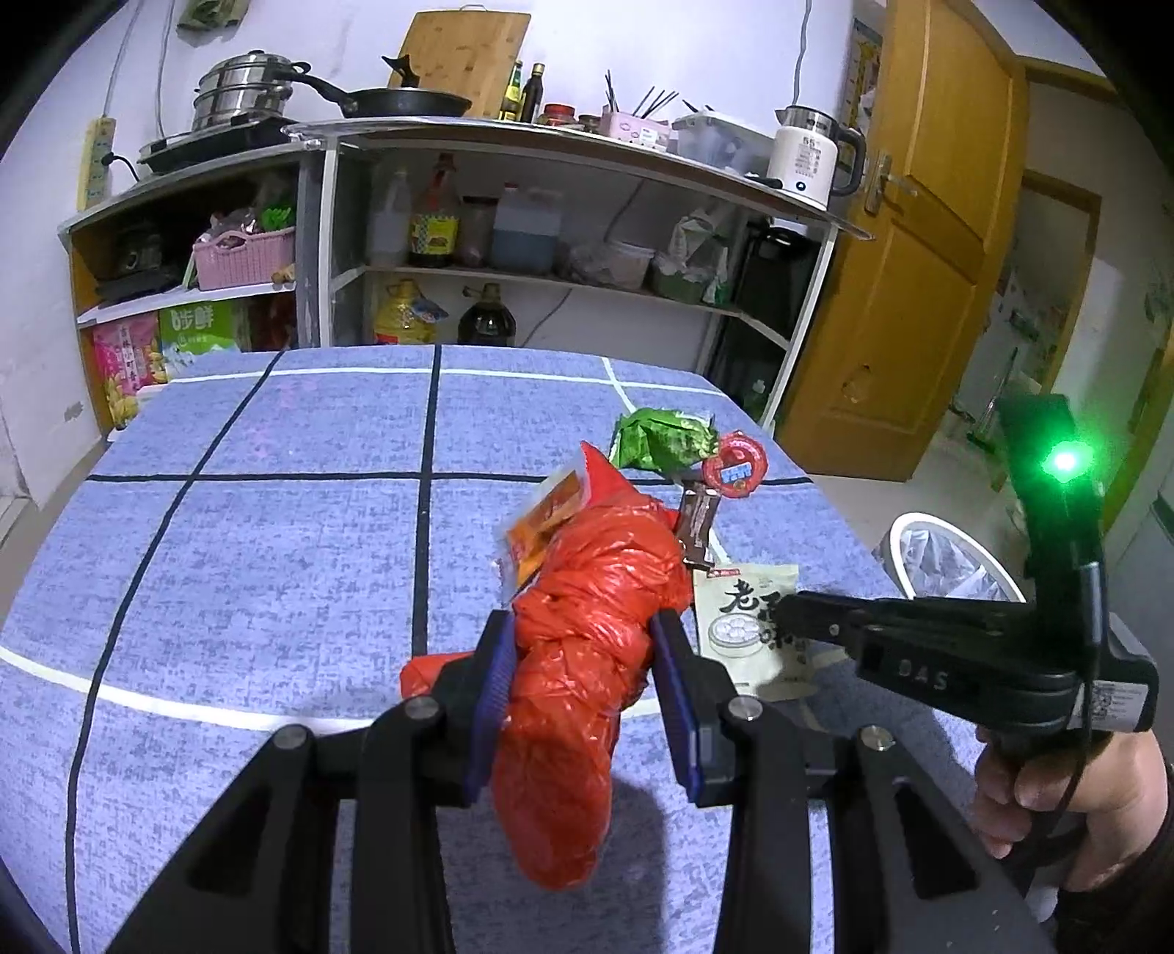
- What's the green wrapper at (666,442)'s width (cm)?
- 4.5 centimetres
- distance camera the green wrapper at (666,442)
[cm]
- 29.6 centimetres
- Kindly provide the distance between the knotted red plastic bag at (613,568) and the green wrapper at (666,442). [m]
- 0.192 metres
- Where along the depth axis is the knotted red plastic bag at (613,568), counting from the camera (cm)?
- 12.0 centimetres
